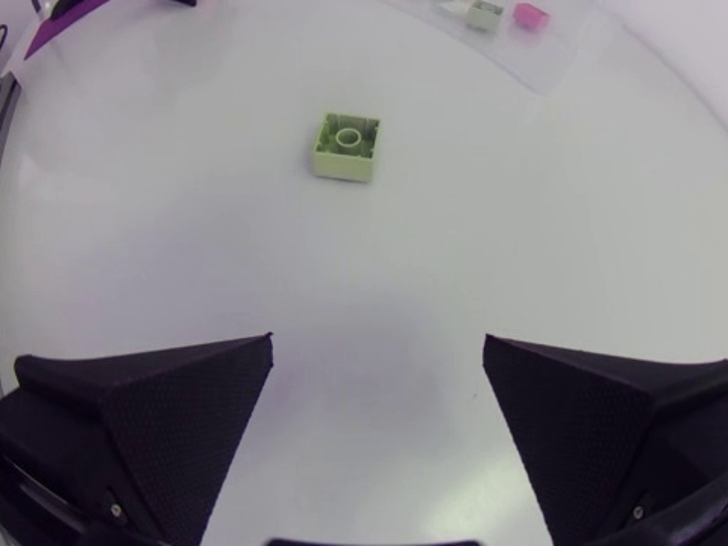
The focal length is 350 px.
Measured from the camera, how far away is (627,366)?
52 mm

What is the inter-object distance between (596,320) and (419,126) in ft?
0.529

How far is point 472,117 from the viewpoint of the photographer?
0.211m

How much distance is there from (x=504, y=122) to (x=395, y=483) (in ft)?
0.758

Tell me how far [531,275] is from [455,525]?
0.135 m

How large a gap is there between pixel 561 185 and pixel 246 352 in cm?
20.9

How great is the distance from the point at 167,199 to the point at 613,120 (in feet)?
1.177

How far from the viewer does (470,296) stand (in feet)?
0.543

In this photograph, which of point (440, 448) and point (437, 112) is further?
point (437, 112)

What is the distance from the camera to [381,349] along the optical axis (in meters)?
0.155

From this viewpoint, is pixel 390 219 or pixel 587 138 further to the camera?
pixel 587 138

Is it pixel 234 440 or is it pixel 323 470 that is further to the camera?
pixel 323 470

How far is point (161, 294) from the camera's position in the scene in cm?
15.8

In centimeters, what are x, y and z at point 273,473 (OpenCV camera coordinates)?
(-4.1, 9.0, 13.2)

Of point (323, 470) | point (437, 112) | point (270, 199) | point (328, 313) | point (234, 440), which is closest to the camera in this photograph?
point (234, 440)

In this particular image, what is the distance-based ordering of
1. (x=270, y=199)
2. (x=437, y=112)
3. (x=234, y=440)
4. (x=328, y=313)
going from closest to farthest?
(x=234, y=440) → (x=328, y=313) → (x=270, y=199) → (x=437, y=112)

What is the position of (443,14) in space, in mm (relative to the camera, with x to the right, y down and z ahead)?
(76, -257, 266)

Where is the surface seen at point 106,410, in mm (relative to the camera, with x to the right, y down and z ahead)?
(-38, 21, 38)

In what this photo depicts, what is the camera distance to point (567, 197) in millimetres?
192

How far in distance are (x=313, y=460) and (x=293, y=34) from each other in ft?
1.009

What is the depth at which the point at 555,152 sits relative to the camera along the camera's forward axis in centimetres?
20.6

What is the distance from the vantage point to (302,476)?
0.132 m

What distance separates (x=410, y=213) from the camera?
18.1 centimetres
